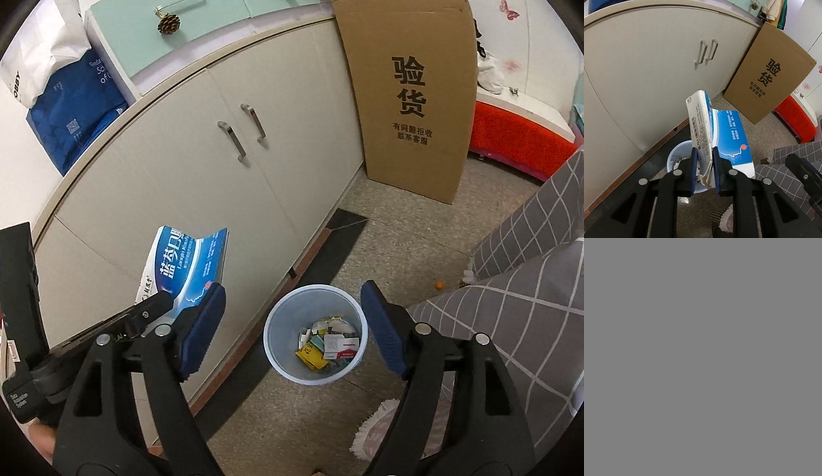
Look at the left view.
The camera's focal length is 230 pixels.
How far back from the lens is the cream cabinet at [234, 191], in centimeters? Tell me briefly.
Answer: Along the camera's viewing axis, the cream cabinet at [234, 191] is 50.3 centimeters out.
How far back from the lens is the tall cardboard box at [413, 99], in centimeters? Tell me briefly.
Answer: Along the camera's viewing axis, the tall cardboard box at [413, 99] is 59.3 centimeters out.
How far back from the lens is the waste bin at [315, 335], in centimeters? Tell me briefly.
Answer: Along the camera's viewing axis, the waste bin at [315, 335] is 64.8 centimeters out.
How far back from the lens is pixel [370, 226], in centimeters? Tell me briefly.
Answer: Along the camera's viewing axis, pixel [370, 226] is 89.7 centimeters out.
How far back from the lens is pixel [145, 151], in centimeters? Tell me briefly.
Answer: Along the camera's viewing axis, pixel [145, 151] is 31.1 centimeters out.
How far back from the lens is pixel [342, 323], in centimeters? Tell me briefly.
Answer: Along the camera's viewing axis, pixel [342, 323] is 64.9 centimeters out.
